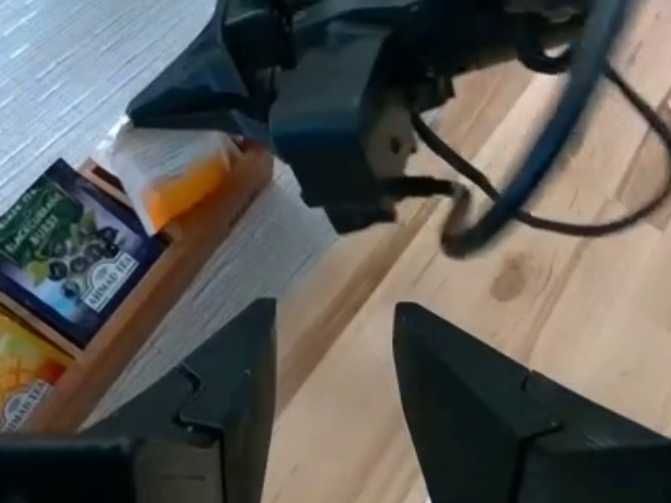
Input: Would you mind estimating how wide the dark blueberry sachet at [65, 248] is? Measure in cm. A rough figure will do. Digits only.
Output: 7
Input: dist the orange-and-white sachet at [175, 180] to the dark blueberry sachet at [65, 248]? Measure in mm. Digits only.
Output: 65
